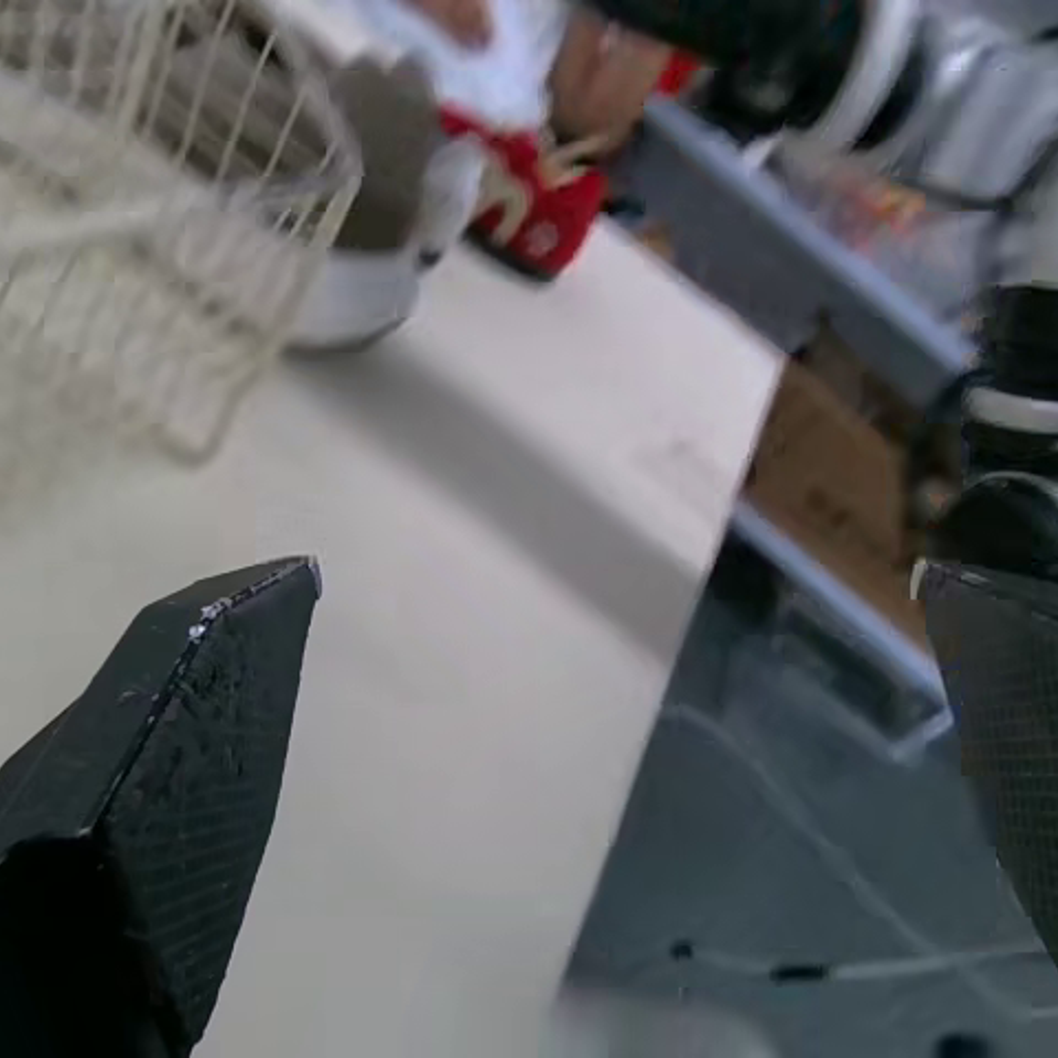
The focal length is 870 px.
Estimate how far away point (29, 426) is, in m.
0.254
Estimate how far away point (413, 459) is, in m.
0.354
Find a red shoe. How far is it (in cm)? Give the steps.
Location: (541, 199)
Opposite edges: (500, 260), (528, 133)
Size in the image = sqrt((528 - 500)^2 + (260 - 133)^2) = 130 px
Physical size: about 7.3 cm
Depth = focal length * physical size / size in the image = 870 * 7.3 / 130 = 48.9 cm
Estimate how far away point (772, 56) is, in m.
0.292
